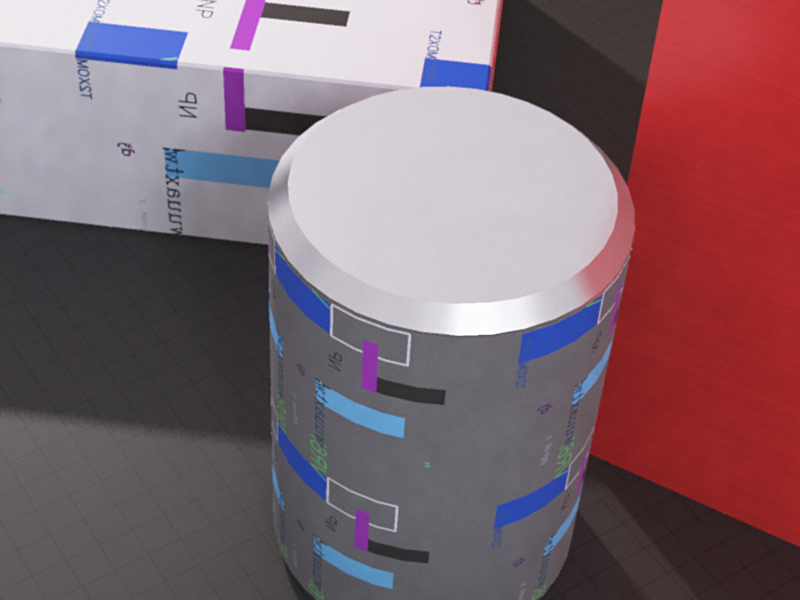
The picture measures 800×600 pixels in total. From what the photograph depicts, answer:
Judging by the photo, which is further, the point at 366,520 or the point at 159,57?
the point at 159,57

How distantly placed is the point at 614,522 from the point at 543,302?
11.8 cm

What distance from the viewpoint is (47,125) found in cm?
43.5

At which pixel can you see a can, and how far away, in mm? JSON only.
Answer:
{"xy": [438, 343], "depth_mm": 291}

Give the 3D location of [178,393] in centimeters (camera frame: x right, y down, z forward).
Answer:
(-5.9, 2.5, 41.6)

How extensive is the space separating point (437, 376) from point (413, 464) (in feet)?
0.089

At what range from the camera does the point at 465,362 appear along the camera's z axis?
0.294m

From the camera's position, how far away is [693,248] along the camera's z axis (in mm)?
347

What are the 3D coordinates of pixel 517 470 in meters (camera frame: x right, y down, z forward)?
(0.024, 0.035, 0.323)

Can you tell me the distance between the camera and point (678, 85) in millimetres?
322

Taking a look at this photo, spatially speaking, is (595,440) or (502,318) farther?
(595,440)

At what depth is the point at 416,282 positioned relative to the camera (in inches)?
11.51

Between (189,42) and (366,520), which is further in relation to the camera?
(189,42)

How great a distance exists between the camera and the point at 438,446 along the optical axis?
0.312 meters

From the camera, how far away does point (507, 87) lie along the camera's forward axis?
0.518m

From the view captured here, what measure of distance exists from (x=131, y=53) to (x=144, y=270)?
0.215ft

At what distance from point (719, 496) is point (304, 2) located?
0.176 m

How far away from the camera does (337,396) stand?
0.312m
